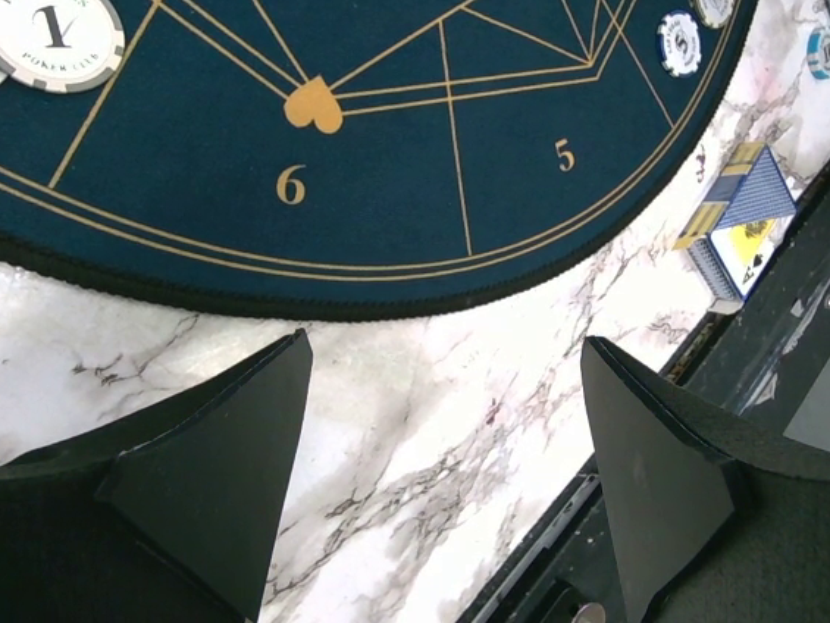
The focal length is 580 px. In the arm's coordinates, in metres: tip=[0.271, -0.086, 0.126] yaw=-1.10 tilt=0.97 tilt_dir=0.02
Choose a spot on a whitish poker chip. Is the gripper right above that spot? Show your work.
Whitish poker chip: pixel (59, 28)
Going straight down, the gripper lands at: (313, 314)
Gap right in the image: about -0.086 m
Gap up in the image: about 0.098 m
Image right, in the arm's axes = (cos(yaw), sin(yaw)) = (cos(-1.10), sin(-1.10)) = (0.454, -0.891)
Image up, in the arm's axes = (-sin(yaw), cos(yaw)) = (0.891, 0.454)
Move = gap right * image right + gap up * image up = -0.086 * (0.454, -0.891) + 0.098 * (0.891, 0.454) = (0.048, 0.121) m
Target = tip + move = (0.271, -0.086) + (0.048, 0.121) = (0.319, 0.035) m
Distance to move = sqrt(0.048^2 + 0.121^2) = 0.130 m
Lined up (within 0.02 m)? 0.130 >= 0.02, so no
